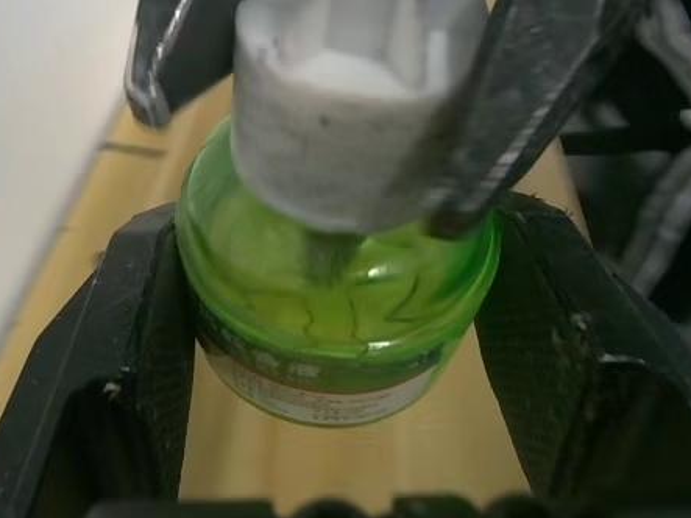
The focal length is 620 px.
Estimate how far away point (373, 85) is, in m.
0.055
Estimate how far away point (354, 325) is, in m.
0.069
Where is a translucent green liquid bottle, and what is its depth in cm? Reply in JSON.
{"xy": [331, 329], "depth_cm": 6.9}
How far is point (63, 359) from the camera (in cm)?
6.4
